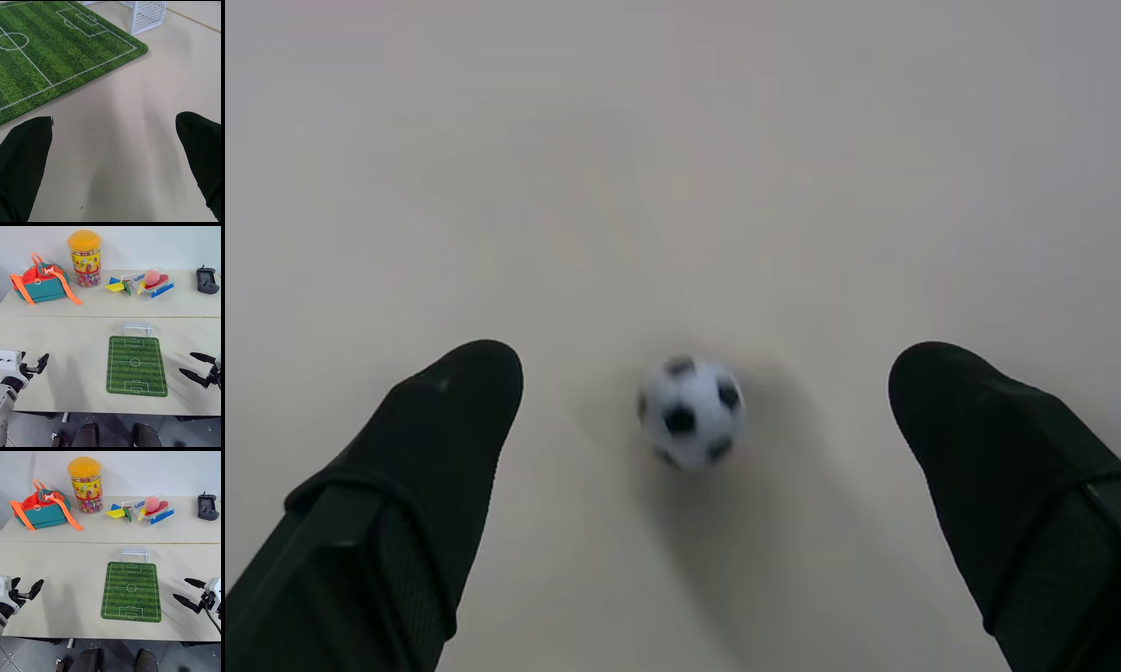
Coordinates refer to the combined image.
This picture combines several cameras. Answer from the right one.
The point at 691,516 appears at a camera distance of 11.6 cm.
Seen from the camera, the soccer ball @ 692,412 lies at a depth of 12.0 cm.
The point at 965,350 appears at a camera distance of 9.2 cm.
